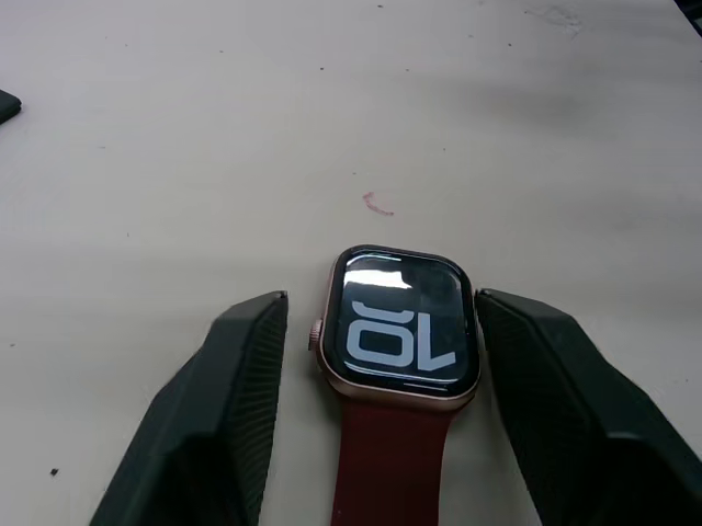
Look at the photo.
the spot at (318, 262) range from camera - 0.116 meters.
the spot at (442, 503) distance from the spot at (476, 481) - 0.009 meters.
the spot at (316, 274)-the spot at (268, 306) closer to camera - The spot at (268, 306).
